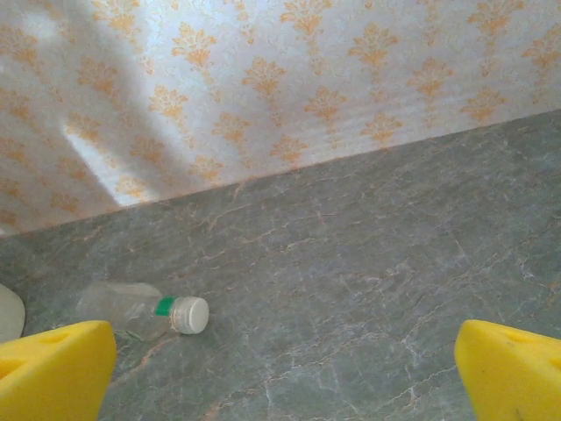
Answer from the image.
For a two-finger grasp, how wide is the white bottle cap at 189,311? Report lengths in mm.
approximately 41 millimetres

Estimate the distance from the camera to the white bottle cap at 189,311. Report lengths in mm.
approximately 376 millimetres

